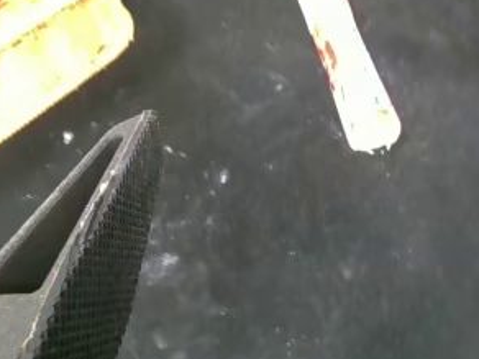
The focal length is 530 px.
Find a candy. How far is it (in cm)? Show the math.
Pixel: (346, 59)
Edges: (324, 68), (367, 53)
Size in the image = √((367 − 324)² + (68 − 53)²) = 46 px
Physical size ≈ 2.9 cm
Distance = focal length × physical size / size in the image = 530 × 2.9 / 46 = 33.4 cm
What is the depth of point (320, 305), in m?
0.276
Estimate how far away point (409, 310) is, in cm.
28.0
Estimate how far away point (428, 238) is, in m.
0.300
